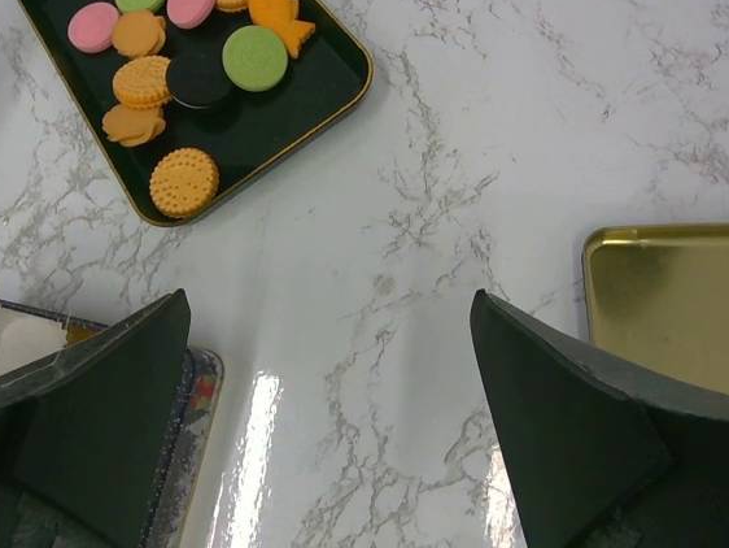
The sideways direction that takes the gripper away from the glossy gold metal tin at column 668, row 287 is left.
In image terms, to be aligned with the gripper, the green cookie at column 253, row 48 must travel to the right.
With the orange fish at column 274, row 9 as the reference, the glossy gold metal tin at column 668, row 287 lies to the right in the picture.
